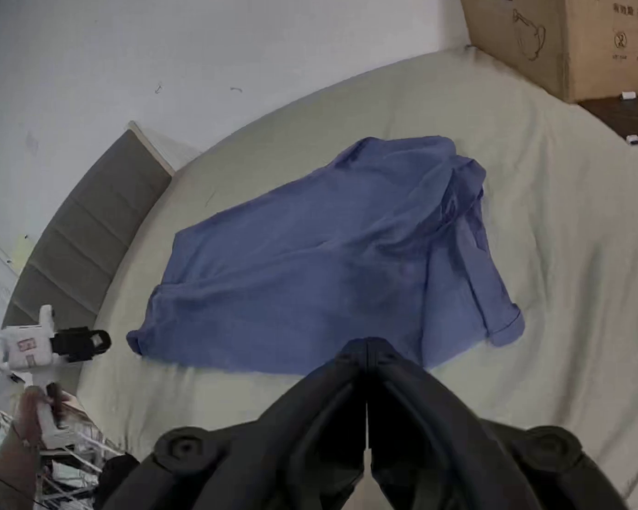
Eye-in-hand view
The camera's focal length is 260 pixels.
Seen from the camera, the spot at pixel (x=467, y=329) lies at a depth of 21cm.
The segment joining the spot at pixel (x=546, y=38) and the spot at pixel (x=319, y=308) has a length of 64cm.
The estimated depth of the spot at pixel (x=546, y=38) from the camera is 24cm.
